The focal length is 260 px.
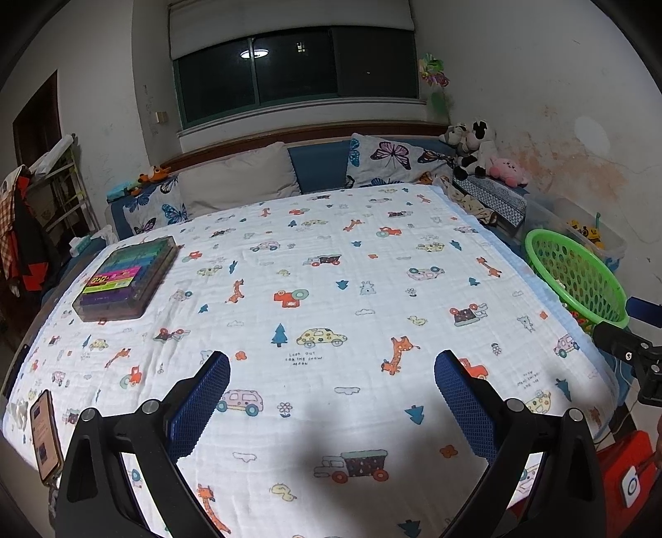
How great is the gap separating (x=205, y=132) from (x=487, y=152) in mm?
1997

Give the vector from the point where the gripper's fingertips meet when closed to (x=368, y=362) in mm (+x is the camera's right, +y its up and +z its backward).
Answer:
(38, -44, -108)

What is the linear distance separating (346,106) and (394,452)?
83.87 inches

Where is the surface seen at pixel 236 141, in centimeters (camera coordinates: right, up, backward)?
(-59.9, 89.0, -137.1)

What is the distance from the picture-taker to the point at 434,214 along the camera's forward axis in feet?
1.611

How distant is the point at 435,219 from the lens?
47.3 centimetres

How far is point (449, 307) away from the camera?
282 millimetres

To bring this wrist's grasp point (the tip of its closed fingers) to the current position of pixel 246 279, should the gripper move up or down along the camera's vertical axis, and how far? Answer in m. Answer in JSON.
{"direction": "up", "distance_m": 0.037}

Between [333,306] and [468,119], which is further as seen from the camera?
[468,119]

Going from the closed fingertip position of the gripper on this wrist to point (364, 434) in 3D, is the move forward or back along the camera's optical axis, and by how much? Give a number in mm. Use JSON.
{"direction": "forward", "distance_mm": 50}

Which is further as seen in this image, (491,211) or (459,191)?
(459,191)

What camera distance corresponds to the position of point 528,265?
1.037 feet

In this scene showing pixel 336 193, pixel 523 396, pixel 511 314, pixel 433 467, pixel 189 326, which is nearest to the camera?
pixel 433 467

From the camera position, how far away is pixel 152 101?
1.100 metres

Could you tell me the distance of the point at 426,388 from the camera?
8.13 inches

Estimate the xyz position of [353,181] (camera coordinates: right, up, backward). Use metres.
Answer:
(0.122, 0.514, -1.234)

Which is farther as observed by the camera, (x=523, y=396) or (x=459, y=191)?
(x=459, y=191)

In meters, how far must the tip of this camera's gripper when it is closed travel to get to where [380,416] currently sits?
0.110

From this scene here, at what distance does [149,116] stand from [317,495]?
1.980 m

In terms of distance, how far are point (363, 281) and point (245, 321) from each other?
0.522 feet

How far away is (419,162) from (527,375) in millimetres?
1257

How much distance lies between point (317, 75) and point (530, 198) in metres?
1.828

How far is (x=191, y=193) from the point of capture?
109.5cm

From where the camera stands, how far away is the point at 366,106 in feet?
5.503

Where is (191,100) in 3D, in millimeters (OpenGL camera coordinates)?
(-1174, 1533, -1510)

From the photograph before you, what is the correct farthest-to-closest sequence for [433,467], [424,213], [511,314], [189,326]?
1. [424,213]
2. [189,326]
3. [511,314]
4. [433,467]

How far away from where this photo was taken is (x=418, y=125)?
1.443m
